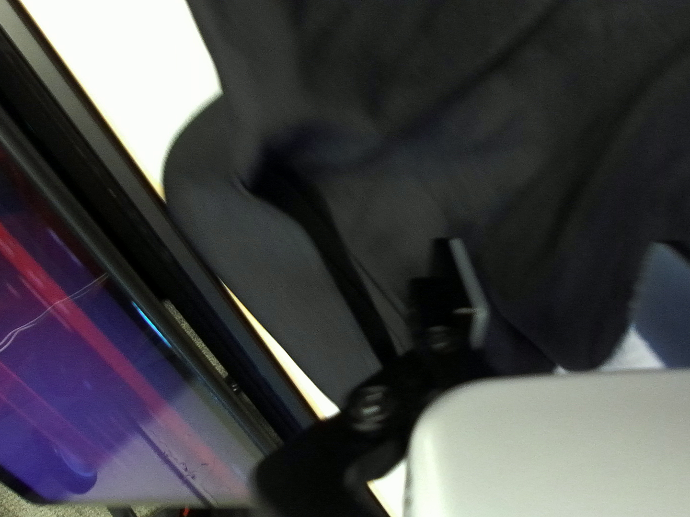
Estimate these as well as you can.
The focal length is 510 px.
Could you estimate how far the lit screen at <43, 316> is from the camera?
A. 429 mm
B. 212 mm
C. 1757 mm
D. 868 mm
B
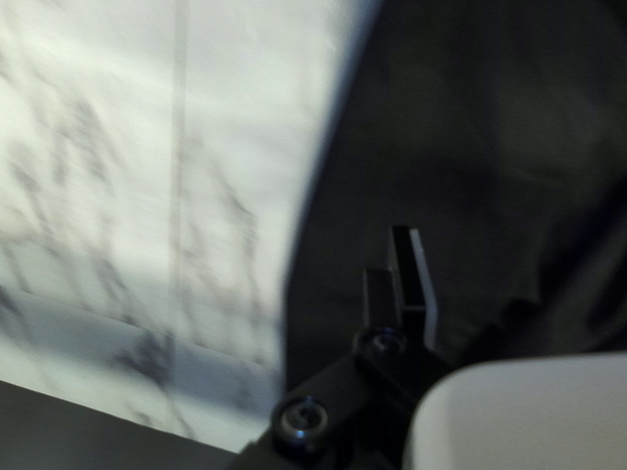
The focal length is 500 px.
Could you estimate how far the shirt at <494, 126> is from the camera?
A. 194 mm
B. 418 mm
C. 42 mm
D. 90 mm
A
